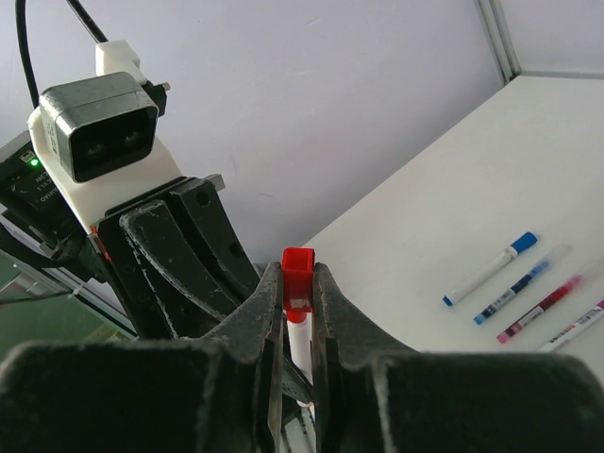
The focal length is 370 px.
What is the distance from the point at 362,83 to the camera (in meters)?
0.763

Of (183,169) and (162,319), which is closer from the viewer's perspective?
(162,319)

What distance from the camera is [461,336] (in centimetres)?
44.8

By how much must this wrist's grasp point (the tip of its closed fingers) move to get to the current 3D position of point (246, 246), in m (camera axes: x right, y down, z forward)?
(-0.131, 0.030, 0.695)

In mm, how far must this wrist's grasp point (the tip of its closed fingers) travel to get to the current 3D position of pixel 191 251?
66

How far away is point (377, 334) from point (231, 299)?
0.119 meters

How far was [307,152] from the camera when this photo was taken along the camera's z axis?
79.0 centimetres

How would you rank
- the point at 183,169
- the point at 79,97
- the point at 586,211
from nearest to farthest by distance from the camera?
the point at 79,97
the point at 586,211
the point at 183,169

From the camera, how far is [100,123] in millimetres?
153

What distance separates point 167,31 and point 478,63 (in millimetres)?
651

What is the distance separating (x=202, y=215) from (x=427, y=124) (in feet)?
2.516

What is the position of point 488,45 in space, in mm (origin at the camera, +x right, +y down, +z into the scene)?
(405, -399, 806)

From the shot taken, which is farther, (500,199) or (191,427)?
(500,199)

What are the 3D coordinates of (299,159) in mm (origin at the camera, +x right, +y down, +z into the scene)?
(-12, -144, 792)

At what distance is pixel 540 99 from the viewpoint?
0.687m

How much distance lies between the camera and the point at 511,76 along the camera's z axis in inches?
32.79

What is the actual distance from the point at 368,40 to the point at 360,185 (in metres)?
0.304

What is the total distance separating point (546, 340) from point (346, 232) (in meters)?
0.407

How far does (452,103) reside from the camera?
0.838 meters

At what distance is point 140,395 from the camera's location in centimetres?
3.2

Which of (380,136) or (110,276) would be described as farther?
(380,136)

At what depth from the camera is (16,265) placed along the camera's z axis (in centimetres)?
67.0

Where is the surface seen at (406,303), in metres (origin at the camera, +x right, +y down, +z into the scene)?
(0.146, 0.111, 0.530)

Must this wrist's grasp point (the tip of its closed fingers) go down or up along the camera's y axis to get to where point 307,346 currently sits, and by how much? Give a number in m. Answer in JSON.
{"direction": "down", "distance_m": 0.040}

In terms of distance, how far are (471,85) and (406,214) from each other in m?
0.393

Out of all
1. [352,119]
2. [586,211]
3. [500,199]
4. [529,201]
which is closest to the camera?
[586,211]

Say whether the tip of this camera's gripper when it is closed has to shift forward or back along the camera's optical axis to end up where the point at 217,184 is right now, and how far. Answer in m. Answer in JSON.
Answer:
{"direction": "forward", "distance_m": 0.069}
